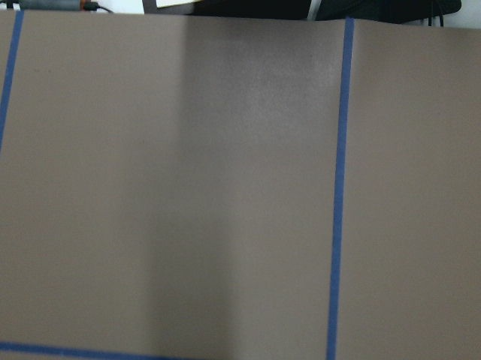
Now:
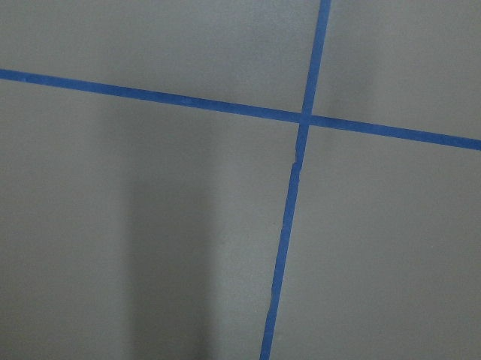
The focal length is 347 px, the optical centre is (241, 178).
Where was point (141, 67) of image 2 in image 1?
[174, 338]
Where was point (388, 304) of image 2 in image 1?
out of view
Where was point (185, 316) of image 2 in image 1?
out of view
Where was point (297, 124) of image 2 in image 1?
out of view
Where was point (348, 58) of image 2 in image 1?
[364, 316]
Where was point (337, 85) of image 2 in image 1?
[358, 343]
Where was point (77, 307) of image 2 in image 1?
out of view
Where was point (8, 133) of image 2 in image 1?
out of view
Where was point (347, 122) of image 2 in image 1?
out of view
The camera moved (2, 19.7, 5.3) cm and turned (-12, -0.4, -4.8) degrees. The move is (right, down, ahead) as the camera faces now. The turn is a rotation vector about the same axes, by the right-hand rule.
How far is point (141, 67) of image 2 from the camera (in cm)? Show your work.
In image 1: (174, 338)
Lens distortion: small
Corrected for the turn = (174, 338) rotated by (12, 0.4, 4.8) degrees = (172, 251)
Disparity in y = 251 - 67 = 184 px
Pixels from centre = 251 - 178 = 73 px
Depth = (focal length * move down - pixels from centre * move ahead) / disparity = (347 * 19.7 - 73 * 5.3) / 184 = (6835.9 - 386.9) / 184 = 6449 / 184 = 35.0 cm
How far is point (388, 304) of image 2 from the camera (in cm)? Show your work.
In image 1: out of view, so can't triangulate
Estimated depth ~ 36.3 cm
